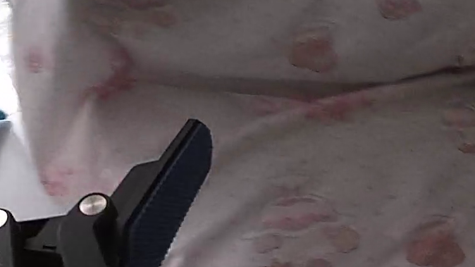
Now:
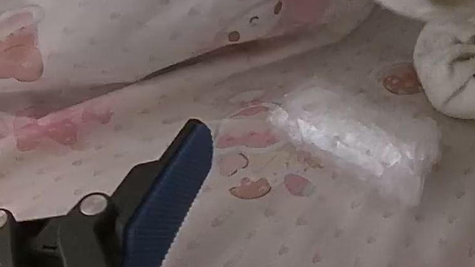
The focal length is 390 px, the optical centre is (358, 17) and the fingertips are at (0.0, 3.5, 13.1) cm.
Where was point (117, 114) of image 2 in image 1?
[378, 102]
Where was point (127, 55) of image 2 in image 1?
[396, 63]
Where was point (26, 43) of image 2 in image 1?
[324, 47]
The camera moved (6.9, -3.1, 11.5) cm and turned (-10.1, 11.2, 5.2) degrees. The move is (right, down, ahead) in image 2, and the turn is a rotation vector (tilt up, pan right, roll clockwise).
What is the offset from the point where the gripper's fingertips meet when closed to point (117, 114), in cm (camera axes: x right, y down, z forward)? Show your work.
Same point in image 1: (378, 102)
Lens distortion: too large to triangulate
Estimated depth ≈ 14.1 cm
Right of the camera ≈ -10.4 cm
Down from the camera ≈ 4.2 cm
From the fingertips = (right, down, depth) - fingertips = (-10.4, 4.2, 14.1) - (0.0, 3.5, 13.1) = (-10.4, 0.7, 1.0) cm
Between the fingers? no
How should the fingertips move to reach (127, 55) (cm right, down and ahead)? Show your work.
Same point in image 1: (396, 63)
Lens distortion: too large to triangulate
Estimated depth ≈ 13.8 cm
Right of the camera ≈ -9.4 cm
Down from the camera ≈ 1.5 cm
From the fingertips = (right, down, depth) - fingertips = (-9.4, 1.5, 13.8) - (0.0, 3.5, 13.1) = (-9.4, -2.0, 0.7) cm
Between the fingers? no
